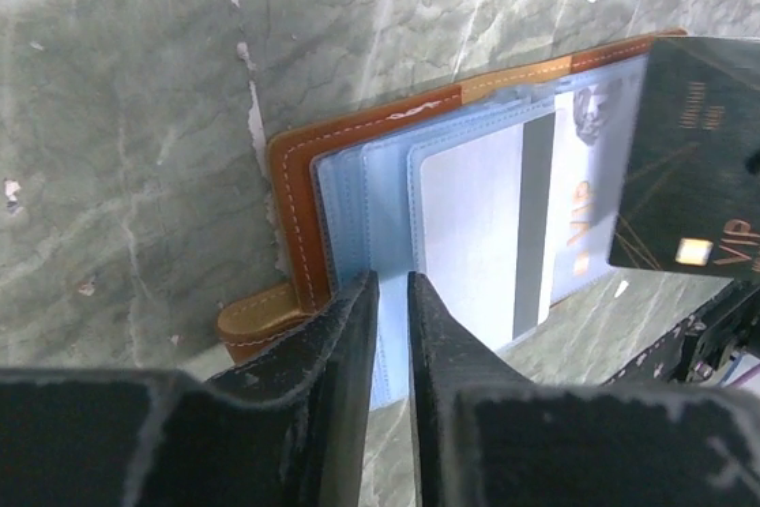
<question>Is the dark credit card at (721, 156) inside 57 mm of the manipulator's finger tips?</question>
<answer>no</answer>
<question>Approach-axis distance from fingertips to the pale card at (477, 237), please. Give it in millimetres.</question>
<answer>I'd say 18 mm.</answer>
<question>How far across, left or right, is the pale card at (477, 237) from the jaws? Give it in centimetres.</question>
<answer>Just about 1.8 cm to the right.</answer>
